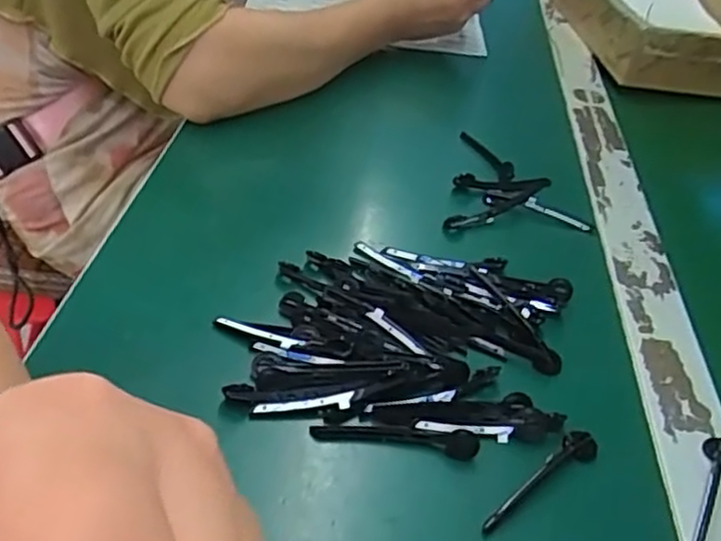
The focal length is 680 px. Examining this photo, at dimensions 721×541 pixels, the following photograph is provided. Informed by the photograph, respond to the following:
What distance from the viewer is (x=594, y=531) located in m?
0.29

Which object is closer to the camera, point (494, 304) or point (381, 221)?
point (494, 304)

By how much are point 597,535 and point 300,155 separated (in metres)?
0.33

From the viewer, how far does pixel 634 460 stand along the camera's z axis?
314 mm

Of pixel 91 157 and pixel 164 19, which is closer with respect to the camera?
pixel 164 19

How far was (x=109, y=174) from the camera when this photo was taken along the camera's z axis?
27.84 inches

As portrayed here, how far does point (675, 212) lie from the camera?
0.91 metres

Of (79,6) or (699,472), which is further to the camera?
(79,6)

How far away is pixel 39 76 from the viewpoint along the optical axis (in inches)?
25.40

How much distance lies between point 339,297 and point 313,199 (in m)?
0.15

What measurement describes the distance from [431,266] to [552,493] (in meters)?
0.14

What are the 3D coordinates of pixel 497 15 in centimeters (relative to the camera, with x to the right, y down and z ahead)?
(14.7, -27.4, 73.3)

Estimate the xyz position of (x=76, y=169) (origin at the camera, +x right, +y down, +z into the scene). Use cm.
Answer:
(-28.9, -10.3, 69.3)

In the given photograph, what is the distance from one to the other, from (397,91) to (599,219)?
22.0 cm

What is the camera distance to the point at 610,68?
636mm

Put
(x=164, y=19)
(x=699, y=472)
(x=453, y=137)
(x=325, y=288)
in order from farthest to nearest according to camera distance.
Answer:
1. (x=453, y=137)
2. (x=164, y=19)
3. (x=325, y=288)
4. (x=699, y=472)

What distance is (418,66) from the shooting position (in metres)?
0.63

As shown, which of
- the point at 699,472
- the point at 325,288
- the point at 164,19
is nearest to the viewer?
the point at 699,472

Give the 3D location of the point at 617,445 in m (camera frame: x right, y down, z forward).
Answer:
(0.120, 0.082, 0.318)

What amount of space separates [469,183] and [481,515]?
0.804ft

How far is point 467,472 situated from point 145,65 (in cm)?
36.1

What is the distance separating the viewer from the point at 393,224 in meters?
0.49

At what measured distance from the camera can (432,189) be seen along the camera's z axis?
0.48 meters
